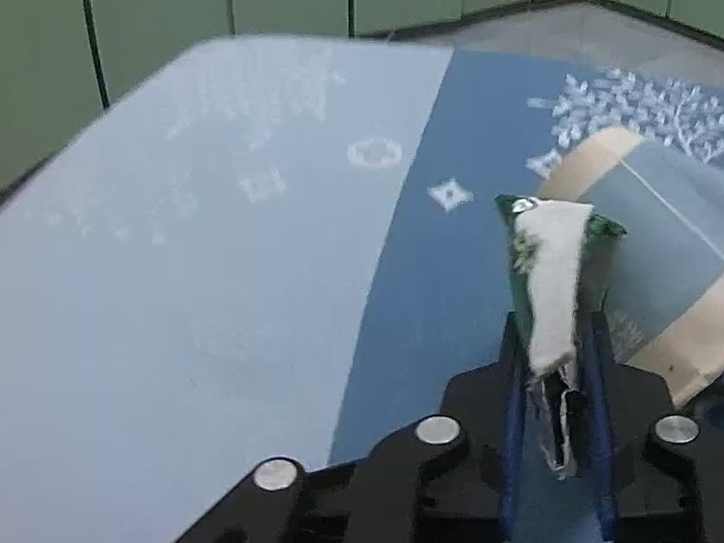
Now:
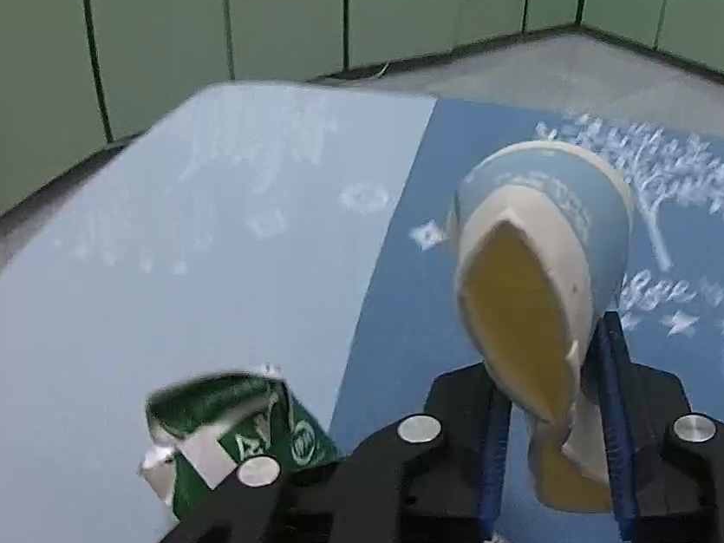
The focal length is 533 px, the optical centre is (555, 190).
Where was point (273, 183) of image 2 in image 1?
[271, 138]
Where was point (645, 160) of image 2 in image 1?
[686, 116]
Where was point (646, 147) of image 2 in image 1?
[686, 104]
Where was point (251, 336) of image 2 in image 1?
[240, 314]
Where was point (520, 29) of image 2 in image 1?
out of view
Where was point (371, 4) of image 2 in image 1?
out of view
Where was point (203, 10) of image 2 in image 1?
out of view
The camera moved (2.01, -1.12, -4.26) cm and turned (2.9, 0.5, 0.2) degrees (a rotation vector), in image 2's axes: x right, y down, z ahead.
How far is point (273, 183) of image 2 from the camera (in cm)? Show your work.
Match in image 1: (271, 138)
Lens distortion: too large to triangulate
Depth by eye ~ 33.3 cm
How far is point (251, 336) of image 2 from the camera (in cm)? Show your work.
Match in image 1: (240, 314)
Lens distortion: too large to triangulate
Depth by eye ~ 22.4 cm
